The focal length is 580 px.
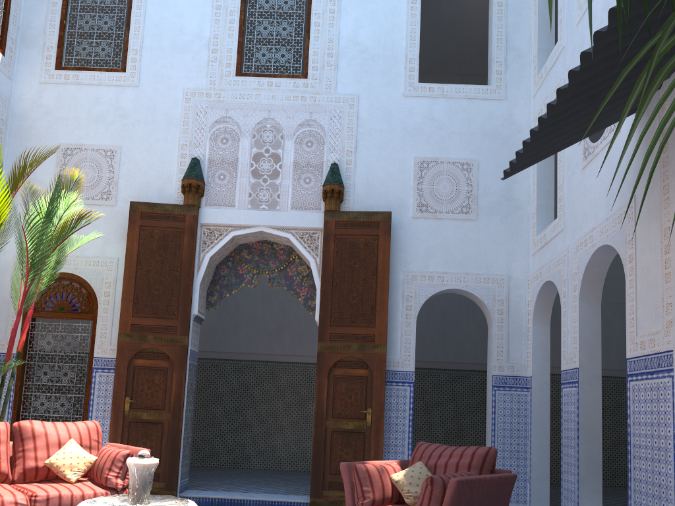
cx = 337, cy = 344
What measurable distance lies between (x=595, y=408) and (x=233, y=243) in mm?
3233

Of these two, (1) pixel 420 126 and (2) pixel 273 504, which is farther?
(1) pixel 420 126

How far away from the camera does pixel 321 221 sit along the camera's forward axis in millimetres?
4981

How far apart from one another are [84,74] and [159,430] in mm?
3269

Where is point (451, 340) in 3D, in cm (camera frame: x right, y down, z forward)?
(142, -5, 717)

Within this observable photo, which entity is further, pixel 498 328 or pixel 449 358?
pixel 449 358

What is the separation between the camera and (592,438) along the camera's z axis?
3740mm

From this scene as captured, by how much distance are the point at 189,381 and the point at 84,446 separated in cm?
128

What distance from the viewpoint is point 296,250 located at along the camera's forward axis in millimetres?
5154

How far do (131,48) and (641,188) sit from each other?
4474 mm

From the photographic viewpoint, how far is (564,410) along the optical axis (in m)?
4.00

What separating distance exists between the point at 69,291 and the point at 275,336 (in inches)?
107

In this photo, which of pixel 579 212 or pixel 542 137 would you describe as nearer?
pixel 542 137

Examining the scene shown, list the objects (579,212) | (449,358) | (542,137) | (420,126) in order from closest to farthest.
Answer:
1. (542,137)
2. (579,212)
3. (420,126)
4. (449,358)

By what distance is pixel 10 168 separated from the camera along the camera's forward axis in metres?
5.10

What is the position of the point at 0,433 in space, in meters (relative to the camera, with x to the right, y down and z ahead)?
(-2.01, 0.54, 3.44)

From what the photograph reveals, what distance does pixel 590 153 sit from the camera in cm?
376

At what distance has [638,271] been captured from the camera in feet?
10.1

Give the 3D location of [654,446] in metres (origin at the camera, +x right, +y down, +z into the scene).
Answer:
(1.55, 0.50, 2.83)

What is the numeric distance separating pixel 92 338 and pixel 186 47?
9.01 feet

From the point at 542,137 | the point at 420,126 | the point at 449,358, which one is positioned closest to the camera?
the point at 542,137

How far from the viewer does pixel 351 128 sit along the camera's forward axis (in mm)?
5090

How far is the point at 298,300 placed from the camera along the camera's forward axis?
285 inches
